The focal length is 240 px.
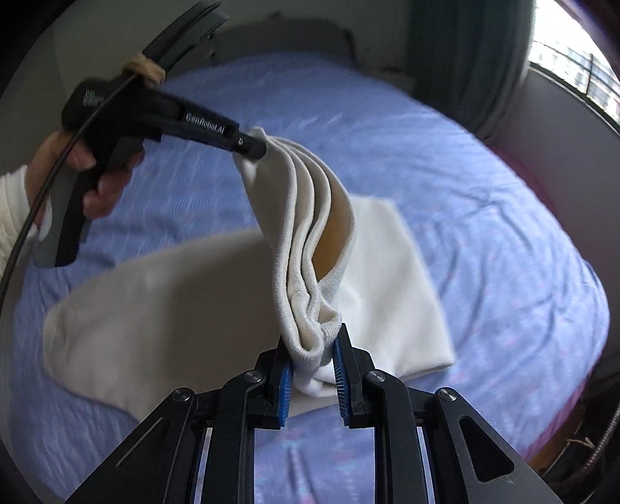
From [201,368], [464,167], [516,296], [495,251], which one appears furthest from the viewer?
[464,167]

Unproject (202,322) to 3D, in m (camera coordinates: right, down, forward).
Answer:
(-0.131, 0.066, 0.259)

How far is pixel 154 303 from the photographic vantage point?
268 millimetres

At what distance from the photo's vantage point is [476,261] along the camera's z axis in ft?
1.005

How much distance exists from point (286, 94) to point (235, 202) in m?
0.659

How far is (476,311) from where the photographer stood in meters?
0.264

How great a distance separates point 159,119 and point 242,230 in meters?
0.239

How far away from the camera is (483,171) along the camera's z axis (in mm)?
455

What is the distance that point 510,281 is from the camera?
28.4 cm

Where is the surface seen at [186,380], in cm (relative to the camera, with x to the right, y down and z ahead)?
(-14.0, 12.6, 22.0)

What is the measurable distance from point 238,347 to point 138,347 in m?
0.145

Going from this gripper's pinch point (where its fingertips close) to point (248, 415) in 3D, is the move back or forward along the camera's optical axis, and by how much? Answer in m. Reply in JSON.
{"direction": "back", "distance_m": 0.069}

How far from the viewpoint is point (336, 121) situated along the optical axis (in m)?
0.565

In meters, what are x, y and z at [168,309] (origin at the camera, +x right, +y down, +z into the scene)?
(-0.185, 0.054, 0.266)

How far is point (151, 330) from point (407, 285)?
330 mm

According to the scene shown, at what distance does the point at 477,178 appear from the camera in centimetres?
43.2

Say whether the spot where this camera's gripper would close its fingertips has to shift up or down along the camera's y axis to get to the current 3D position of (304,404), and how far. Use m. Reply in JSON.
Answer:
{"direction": "down", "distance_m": 0.099}

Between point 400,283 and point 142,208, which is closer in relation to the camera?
point 400,283

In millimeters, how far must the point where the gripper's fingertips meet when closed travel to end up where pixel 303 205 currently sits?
72

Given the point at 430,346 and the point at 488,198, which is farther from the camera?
the point at 488,198

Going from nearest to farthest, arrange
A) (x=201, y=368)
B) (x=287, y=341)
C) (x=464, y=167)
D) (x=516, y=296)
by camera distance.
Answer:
(x=287, y=341), (x=201, y=368), (x=516, y=296), (x=464, y=167)

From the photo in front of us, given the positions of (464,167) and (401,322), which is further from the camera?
(464,167)

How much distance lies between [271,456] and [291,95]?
0.991m

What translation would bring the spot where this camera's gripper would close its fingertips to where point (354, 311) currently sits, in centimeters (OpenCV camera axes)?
(4.5, 1.3, 13.1)

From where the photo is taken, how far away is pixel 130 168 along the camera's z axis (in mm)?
127

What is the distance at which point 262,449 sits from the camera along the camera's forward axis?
7.74 inches

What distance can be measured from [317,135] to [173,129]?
0.476 meters
